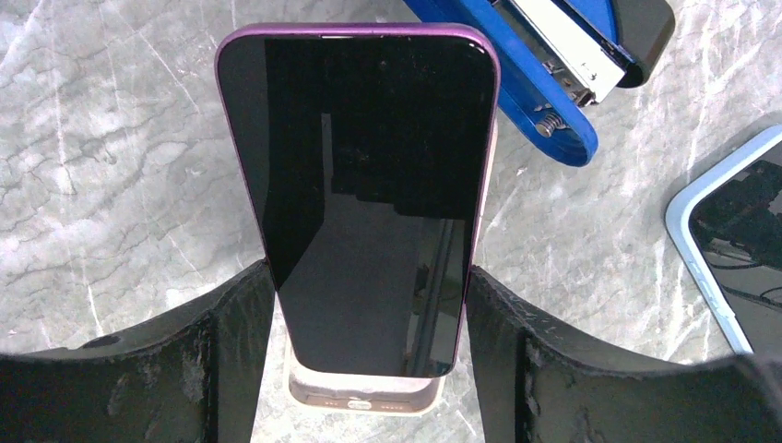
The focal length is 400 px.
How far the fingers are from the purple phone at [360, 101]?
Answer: 71mm
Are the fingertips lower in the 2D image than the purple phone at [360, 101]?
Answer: yes
